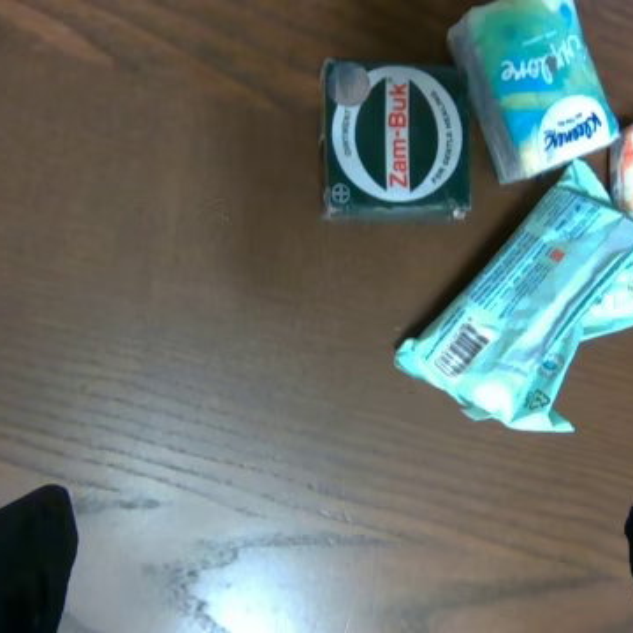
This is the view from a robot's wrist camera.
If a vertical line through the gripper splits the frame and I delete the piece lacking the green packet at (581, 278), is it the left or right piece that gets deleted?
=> left
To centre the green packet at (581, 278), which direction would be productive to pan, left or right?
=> right
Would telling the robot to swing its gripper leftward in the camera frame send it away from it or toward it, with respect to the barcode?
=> away from it
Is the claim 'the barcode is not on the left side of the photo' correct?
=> yes
